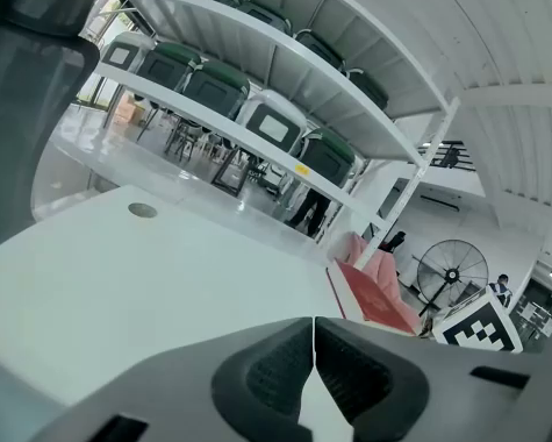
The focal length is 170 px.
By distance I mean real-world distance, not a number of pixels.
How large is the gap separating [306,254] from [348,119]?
2.990ft

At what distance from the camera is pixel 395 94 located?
36.73 inches

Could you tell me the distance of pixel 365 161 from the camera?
137.3cm

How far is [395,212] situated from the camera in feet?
2.83

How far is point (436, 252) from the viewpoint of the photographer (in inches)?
62.07

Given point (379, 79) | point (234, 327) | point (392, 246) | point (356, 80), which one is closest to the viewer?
point (234, 327)

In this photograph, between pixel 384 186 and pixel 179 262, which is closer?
pixel 179 262

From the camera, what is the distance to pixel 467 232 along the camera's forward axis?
2.70m

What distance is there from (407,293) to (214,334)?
4.85 m

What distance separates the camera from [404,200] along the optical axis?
0.84 metres

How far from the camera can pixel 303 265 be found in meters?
0.49

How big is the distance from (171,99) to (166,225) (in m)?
0.58

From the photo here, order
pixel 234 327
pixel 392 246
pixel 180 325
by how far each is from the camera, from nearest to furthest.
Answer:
pixel 180 325
pixel 234 327
pixel 392 246

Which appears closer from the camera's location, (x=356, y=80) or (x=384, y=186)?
(x=356, y=80)

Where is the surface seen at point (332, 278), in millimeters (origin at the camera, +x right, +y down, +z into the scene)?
(158, 165, 465)

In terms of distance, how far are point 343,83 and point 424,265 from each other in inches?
92.03

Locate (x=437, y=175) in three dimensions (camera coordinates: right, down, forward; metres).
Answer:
(3.971, -1.252, 3.224)

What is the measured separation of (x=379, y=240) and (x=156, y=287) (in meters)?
1.03

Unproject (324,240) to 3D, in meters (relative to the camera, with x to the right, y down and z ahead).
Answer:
(0.431, 0.171, 1.518)

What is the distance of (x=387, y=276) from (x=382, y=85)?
1646 mm

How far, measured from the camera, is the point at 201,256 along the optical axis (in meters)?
0.32

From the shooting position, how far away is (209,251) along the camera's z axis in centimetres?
34.3
